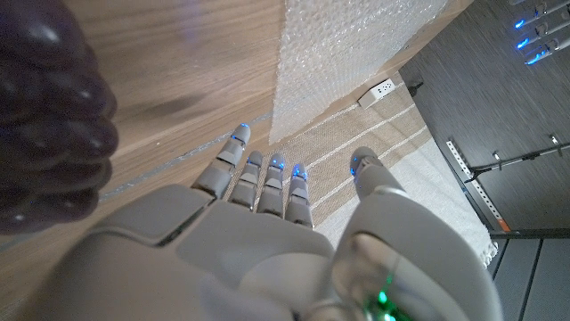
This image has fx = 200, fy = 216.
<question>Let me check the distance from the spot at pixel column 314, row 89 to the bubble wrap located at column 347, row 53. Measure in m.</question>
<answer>They're about 0.075m apart.</answer>
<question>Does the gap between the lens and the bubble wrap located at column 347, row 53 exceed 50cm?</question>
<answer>No.</answer>
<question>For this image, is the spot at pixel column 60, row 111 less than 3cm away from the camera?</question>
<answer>No.</answer>
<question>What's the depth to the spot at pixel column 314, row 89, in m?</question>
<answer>That's 0.363m.</answer>
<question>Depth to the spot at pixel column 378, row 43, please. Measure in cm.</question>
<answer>Approximately 36.0cm.</answer>
